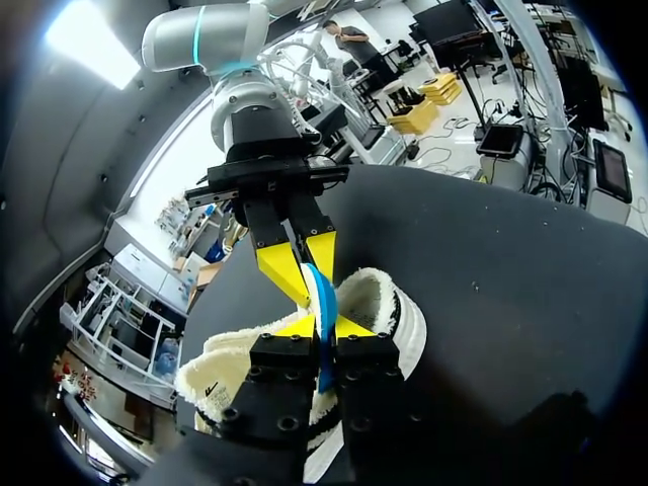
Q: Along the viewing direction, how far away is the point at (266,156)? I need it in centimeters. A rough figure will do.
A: 15 cm
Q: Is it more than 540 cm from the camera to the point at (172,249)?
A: no
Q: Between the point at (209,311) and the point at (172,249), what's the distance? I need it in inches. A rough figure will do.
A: 184 in
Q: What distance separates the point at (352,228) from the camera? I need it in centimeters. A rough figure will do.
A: 27 cm
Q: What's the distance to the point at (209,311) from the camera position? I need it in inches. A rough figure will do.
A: 18 in
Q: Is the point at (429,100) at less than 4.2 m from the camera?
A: yes
